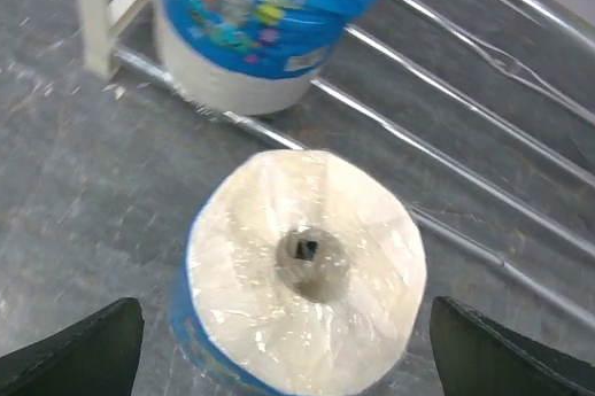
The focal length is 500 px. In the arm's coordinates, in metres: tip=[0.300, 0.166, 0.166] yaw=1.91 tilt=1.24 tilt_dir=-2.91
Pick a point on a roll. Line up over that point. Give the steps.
Roll: pixel (298, 292)
Spot straight below the gripper: (250, 335)
Offset right in the image ≈ 0.021 m
Offset up in the image ≈ 0.019 m
Image right, in the arm's axes = (cos(yaw), sin(yaw)) = (cos(1.91), sin(1.91)) = (-0.333, 0.943)
Image up, in the arm's axes = (-sin(yaw), cos(yaw)) = (-0.943, -0.333)
Move = offset right × image right + offset up × image up = 0.021 × (-0.333, 0.943) + 0.019 × (-0.943, -0.333) = (-0.025, 0.013) m
Target = tip + move = (0.300, 0.166) + (-0.025, 0.013) = (0.275, 0.179) m
Length of the move = √((-0.025)² + 0.013²) = 0.028 m
Lined up before the move (within 0.02 m)? 0.028 ≥ 0.02, so no
